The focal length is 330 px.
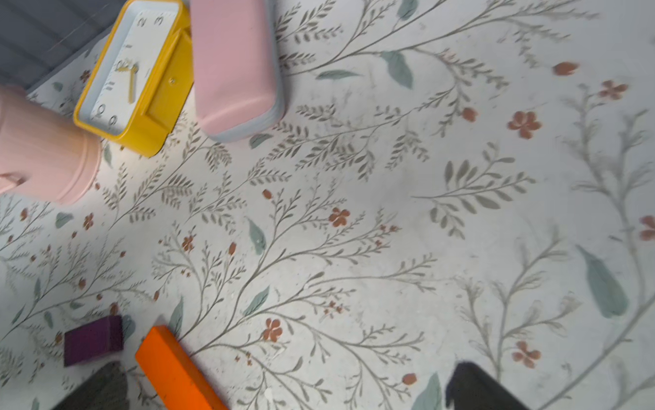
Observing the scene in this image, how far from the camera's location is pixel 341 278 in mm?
234

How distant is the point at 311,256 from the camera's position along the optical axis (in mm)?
245

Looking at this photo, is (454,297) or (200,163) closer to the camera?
(454,297)

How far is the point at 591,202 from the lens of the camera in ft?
0.657

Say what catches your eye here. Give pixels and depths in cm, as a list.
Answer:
- orange bar (183, 386): 23.8 cm

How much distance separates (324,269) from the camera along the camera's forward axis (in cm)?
24.0

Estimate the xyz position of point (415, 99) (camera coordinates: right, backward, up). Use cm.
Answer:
(6.3, -24.6, 7.2)

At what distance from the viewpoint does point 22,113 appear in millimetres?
278

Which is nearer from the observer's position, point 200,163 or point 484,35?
point 484,35

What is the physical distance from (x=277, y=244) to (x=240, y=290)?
0.046m

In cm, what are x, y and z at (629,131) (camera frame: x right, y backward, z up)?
(16.7, -20.2, 3.9)

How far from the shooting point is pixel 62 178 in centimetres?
31.7

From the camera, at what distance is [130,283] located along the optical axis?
0.967ft

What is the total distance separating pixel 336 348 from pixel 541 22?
24.3 cm

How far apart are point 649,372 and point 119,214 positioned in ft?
1.308

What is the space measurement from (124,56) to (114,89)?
0.124ft

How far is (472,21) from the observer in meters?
0.246

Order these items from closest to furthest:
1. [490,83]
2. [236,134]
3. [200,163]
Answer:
[490,83], [236,134], [200,163]
